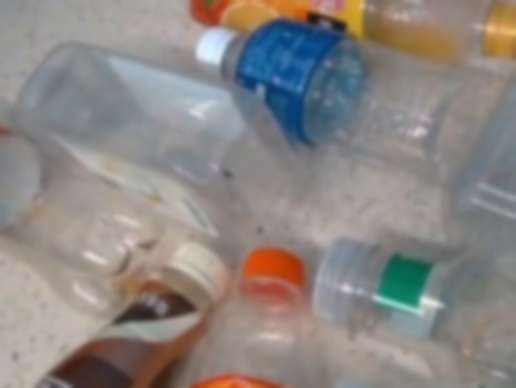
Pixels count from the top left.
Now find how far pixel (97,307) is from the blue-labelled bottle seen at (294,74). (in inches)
5.8 inches
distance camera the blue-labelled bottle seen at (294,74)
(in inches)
14.9 inches
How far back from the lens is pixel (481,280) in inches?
12.7 inches
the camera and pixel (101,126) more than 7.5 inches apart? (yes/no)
yes
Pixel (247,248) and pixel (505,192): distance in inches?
5.1 inches
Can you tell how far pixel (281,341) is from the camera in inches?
13.2 inches
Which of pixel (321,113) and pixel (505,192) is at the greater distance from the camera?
pixel (321,113)
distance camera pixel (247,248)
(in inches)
14.9 inches
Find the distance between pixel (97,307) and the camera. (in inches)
14.4 inches
